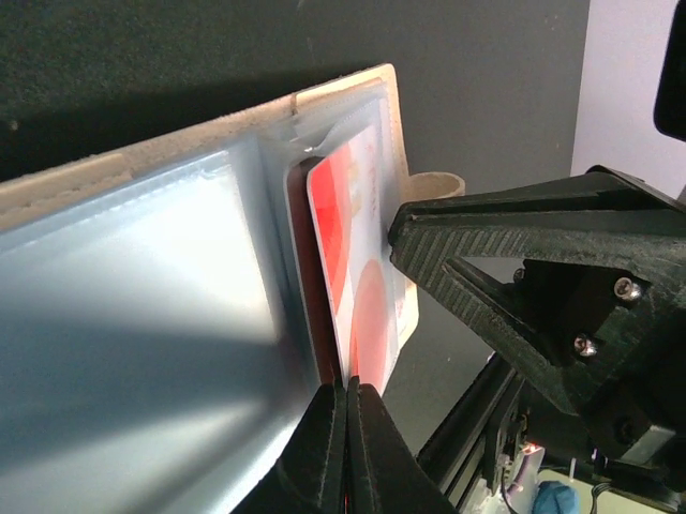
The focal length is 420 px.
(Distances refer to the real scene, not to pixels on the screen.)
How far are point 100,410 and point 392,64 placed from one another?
130 millimetres

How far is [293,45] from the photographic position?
0.102 metres

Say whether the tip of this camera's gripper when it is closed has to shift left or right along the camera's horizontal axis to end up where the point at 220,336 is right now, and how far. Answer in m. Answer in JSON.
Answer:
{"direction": "left", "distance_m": 0.026}

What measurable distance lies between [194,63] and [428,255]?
0.079 metres

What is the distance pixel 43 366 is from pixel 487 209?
116 millimetres

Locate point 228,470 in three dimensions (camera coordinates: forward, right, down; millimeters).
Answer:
(95, -26, 48)

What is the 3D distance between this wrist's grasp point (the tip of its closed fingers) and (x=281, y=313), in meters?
0.026

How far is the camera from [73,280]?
2.44 inches

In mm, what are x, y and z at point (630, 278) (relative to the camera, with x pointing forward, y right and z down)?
(113, 78, 5)

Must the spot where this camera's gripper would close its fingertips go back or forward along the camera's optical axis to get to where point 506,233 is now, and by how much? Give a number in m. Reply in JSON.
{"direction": "forward", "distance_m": 0.019}

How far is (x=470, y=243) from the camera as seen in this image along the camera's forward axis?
0.120 meters

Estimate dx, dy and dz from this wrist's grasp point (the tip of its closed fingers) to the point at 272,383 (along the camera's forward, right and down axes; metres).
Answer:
(0.007, -0.018, -0.003)

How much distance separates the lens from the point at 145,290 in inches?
2.82

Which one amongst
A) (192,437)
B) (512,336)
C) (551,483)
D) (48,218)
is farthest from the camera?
(551,483)

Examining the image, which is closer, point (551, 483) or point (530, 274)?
point (530, 274)

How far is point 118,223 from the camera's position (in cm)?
6.6

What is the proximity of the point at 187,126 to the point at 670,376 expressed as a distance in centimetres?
14.1

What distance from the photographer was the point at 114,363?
0.069m

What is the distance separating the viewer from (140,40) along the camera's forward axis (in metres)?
0.072

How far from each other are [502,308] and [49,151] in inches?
4.81

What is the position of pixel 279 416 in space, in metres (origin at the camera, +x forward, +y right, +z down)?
(0.106, -0.017, 0.040)

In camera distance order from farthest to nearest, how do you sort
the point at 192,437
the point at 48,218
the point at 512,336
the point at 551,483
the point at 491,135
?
the point at 551,483
the point at 491,135
the point at 512,336
the point at 192,437
the point at 48,218

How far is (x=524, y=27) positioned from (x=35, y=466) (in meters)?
0.323

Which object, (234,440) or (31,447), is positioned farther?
(234,440)

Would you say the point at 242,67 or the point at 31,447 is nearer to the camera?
the point at 31,447

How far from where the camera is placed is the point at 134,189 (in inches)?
2.67

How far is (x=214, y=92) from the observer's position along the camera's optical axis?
0.086m
